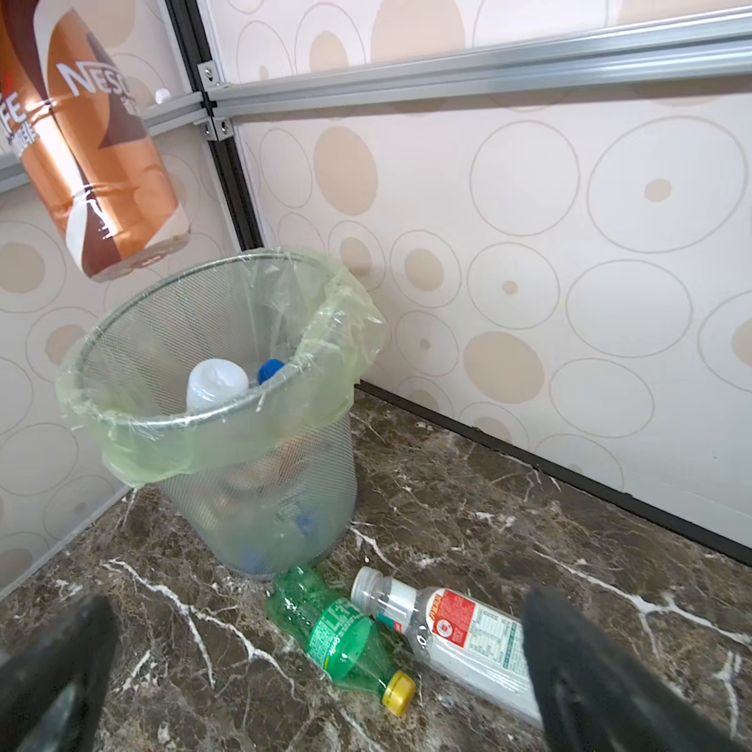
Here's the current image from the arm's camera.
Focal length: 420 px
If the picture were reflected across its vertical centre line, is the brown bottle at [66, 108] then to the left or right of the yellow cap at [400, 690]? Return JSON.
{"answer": "right"}
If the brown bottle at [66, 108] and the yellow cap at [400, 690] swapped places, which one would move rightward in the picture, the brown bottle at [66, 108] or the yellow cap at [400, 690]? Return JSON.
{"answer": "the brown bottle"}
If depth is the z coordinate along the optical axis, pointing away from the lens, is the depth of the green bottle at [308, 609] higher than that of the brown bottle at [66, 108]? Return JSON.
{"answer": "yes"}
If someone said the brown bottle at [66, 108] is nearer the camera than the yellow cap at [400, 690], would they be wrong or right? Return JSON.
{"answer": "right"}
